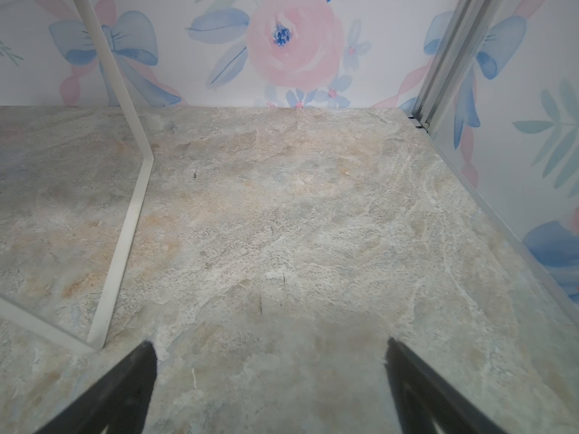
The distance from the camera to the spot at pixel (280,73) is 38.8 cm.
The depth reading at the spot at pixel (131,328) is 16.5 cm.
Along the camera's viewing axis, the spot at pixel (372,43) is 37.6 cm out.
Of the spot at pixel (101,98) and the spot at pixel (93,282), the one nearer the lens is the spot at pixel (93,282).
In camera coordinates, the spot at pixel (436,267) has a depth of 22.2 cm.
